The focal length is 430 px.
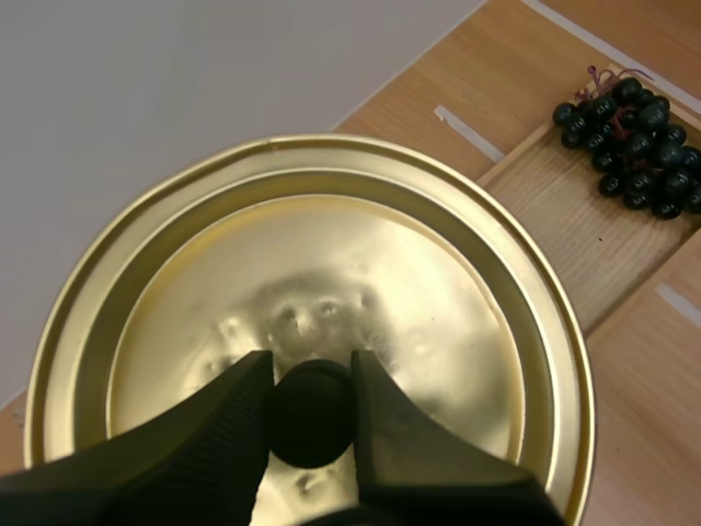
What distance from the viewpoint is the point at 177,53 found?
433 millimetres

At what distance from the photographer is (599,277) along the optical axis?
0.35 m

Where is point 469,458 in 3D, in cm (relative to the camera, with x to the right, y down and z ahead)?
(1.7, 3.0, 6.4)

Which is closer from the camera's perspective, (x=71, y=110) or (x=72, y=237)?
(x=72, y=237)

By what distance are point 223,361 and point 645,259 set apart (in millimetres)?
353

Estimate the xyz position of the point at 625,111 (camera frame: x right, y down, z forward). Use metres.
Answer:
(0.221, -0.125, 0.349)

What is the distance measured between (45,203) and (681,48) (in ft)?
2.03

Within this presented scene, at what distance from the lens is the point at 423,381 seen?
5.38 inches

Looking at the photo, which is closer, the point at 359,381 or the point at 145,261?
the point at 359,381

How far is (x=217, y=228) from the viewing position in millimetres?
144

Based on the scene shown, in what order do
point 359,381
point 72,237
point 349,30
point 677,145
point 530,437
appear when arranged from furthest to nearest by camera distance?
point 349,30 → point 72,237 → point 677,145 → point 530,437 → point 359,381

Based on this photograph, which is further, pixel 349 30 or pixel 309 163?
pixel 349 30

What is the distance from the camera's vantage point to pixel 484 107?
42.0cm

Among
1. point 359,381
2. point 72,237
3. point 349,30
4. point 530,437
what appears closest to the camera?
point 359,381

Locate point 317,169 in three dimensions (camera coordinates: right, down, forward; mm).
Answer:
(-13, -30, 139)

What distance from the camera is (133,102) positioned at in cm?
41.3

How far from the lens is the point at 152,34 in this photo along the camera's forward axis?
0.45 meters

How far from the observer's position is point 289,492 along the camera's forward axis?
5.00 inches

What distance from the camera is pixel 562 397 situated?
0.422 ft

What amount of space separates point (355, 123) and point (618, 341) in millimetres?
309

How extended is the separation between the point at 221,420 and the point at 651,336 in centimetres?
36.6

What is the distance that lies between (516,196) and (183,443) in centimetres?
36.3

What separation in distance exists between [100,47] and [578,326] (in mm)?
531
